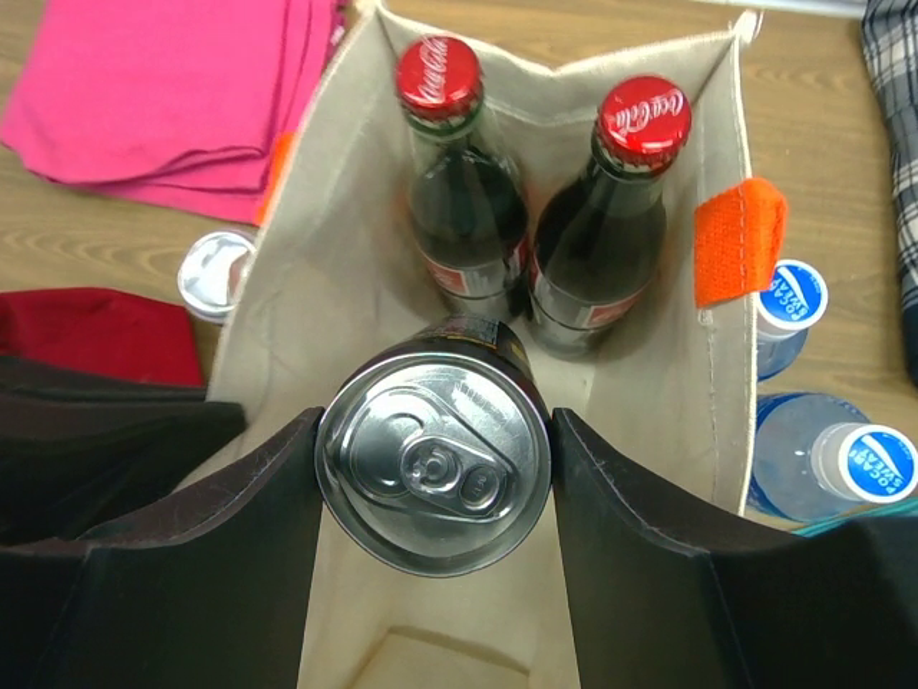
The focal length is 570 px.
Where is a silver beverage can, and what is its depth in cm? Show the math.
Position in the image: (435, 455)
Edge pixels: (329, 507), (544, 405)
Size in the image = √((544 − 329)² + (507 − 405)²) = 238 px
True size ≈ 5.5 cm
Distance = focal length × true size ÷ size in the image = 570 × 5.5 ÷ 238 = 13.2 cm
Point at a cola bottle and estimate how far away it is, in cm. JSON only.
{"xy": [600, 230], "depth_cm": 21.8}
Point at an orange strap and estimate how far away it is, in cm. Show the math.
Position in the image: (740, 223)
Edge pixels: (740, 184), (740, 294)
Size in the image = 294 − 184 = 110 px
True size ≈ 3.6 cm
Distance = focal length × true size ÷ size in the image = 570 × 3.6 ÷ 110 = 18.7 cm
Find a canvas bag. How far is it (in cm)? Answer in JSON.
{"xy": [336, 286], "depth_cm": 26.2}
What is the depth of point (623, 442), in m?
0.333
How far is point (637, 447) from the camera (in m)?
0.303
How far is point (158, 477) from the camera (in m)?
0.184
